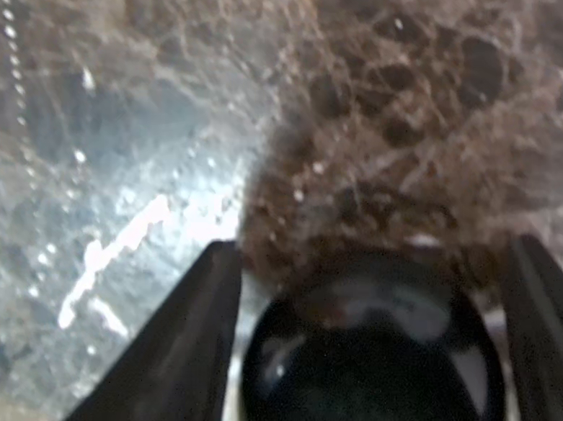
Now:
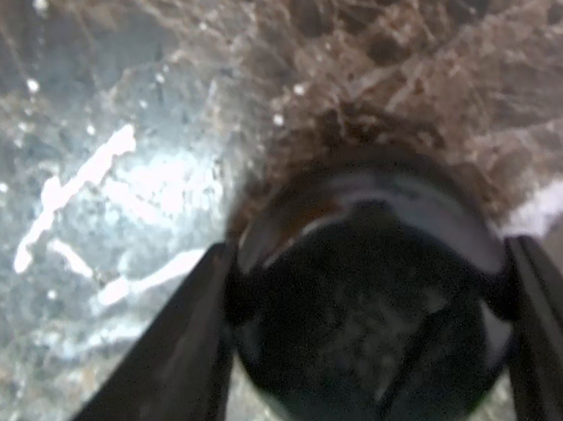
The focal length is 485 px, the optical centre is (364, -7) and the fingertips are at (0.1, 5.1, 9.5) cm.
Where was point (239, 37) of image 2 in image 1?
[264, 118]
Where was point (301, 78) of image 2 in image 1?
[320, 157]
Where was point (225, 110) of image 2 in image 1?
[249, 185]
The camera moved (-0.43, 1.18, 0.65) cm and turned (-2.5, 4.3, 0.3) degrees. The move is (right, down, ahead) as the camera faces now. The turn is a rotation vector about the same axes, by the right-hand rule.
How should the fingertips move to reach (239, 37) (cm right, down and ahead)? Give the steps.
In image 1: (264, 118)
Lens distortion: small, but non-square pixels can throw off triangulation
Depth ≈ 9.3 cm
Right of the camera = (x − centre x) × depth ÷ focal length = (239 − 364) × 9.3 ÷ 485 = -2.4 cm
Down from the camera = (y − centre y) × depth ÷ focal length = (37 − (-7)) × 9.3 ÷ 485 = 0.8 cm
From the fingertips = (right, down, depth) − fingertips = (-2.4, 0.8, 9.3) − (0.1, 5.1, 9.5) = (-2.5, -4.3, -0.2) cm
Would the fingertips close on that exact spot? no
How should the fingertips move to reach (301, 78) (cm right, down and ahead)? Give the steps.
In image 1: (320, 157)
Lens distortion: small, but non-square pixels can throw off triangulation
Depth ≈ 9.4 cm
Right of the camera ≈ -1.2 cm
Down from the camera ≈ 1.5 cm
From the fingertips = (right, down, depth) − fingertips = (-1.2, 1.5, 9.4) − (0.1, 5.1, 9.5) = (-1.3, -3.6, -0.1) cm
Would the fingertips close on that exact spot? no
